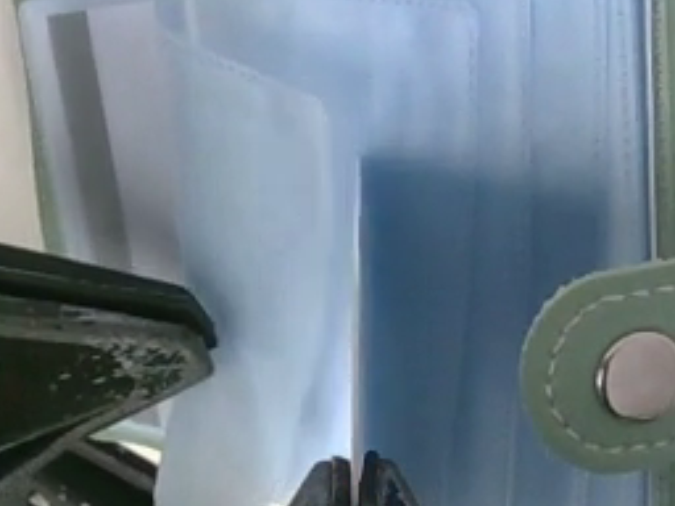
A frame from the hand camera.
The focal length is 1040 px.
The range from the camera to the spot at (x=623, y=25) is 12.8 cm.
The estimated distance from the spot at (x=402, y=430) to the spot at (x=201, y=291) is 4.9 cm.
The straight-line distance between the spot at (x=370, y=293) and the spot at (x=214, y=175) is 3.9 cm.
